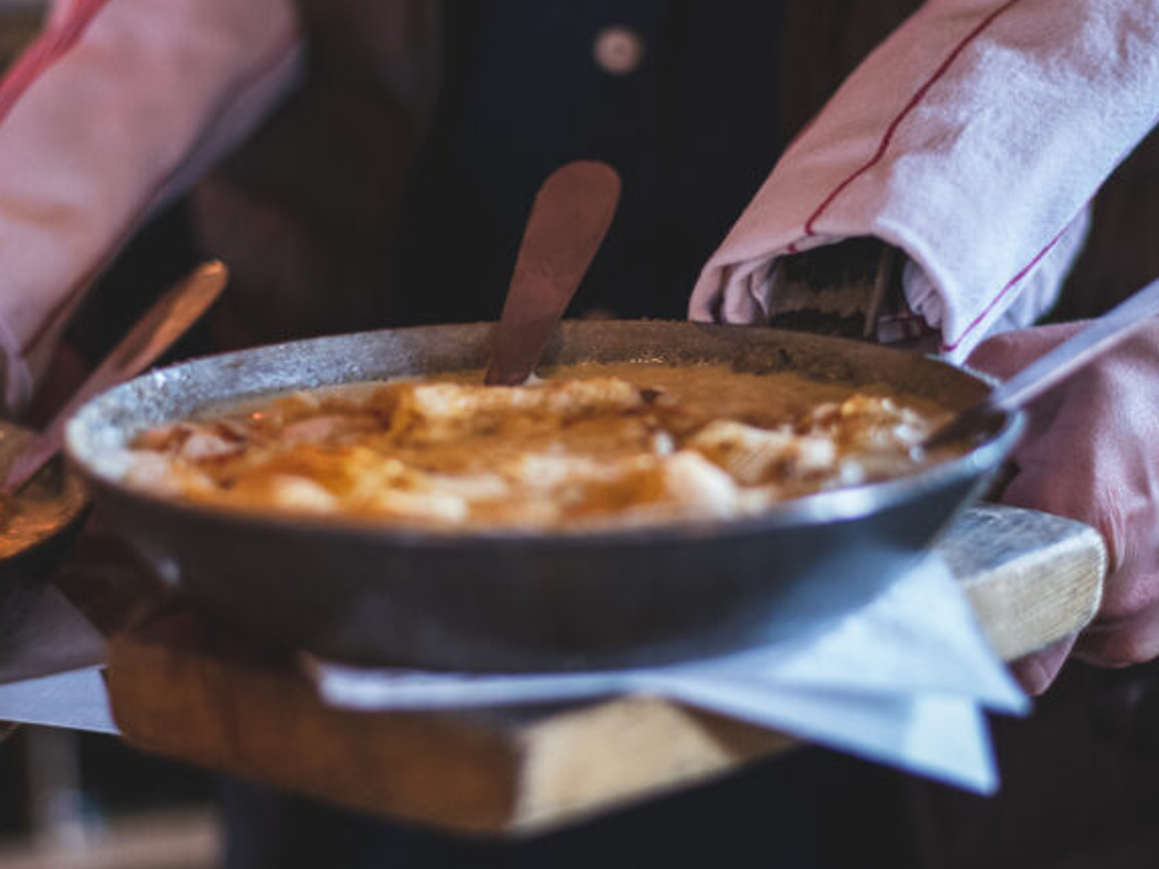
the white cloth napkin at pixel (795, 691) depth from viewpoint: 30.6 inches
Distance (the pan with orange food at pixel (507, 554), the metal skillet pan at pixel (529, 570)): 0.3 inches
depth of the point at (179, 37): 47.0 inches
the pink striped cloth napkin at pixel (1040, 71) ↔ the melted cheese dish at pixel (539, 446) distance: 9.1 inches
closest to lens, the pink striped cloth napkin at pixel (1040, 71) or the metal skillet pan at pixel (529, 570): the metal skillet pan
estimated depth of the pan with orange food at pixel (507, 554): 28.7 inches
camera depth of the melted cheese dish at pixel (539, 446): 33.4 inches
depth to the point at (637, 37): 48.2 inches
